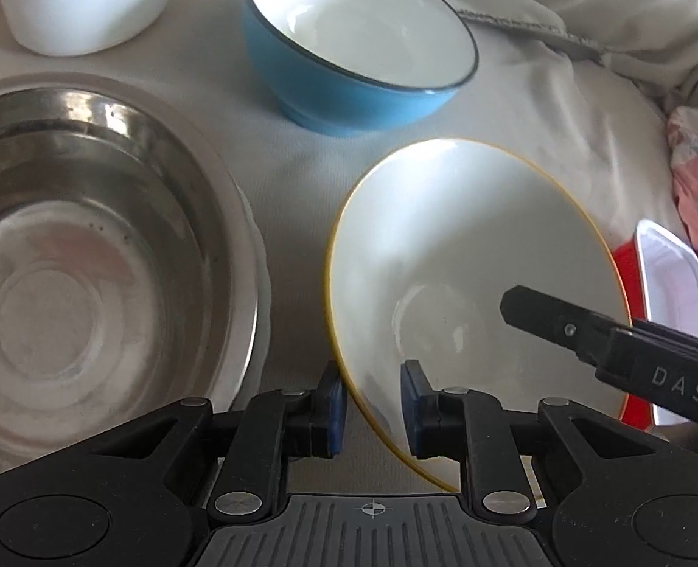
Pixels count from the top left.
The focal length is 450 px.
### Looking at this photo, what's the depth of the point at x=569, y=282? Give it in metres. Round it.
0.17 metres

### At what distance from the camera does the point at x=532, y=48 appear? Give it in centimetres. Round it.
41 centimetres

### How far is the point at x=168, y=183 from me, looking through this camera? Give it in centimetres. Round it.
16 centimetres

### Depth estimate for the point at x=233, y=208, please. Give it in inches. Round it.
6 inches

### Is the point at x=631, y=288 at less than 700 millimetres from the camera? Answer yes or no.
yes

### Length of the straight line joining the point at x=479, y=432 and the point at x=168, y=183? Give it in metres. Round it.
0.14 metres

